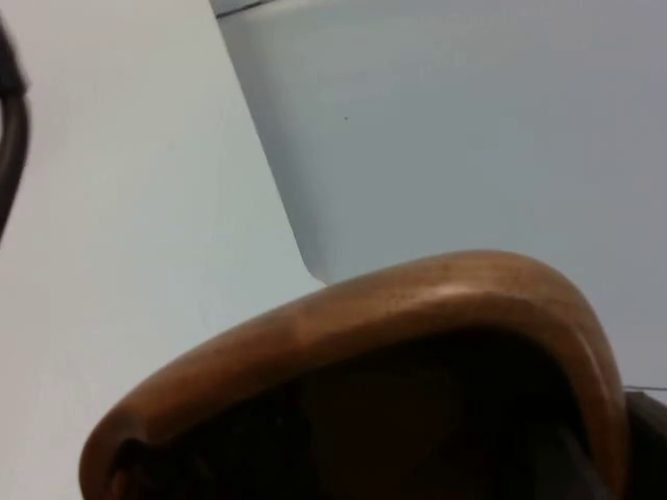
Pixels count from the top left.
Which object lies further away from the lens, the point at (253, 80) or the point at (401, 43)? The point at (253, 80).
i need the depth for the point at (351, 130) 57.6 centimetres.
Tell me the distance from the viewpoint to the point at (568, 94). 48.5 centimetres.
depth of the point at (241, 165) 56.7 centimetres.
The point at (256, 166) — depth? 58.6 centimetres.
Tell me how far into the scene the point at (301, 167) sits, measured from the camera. 62.2 centimetres.
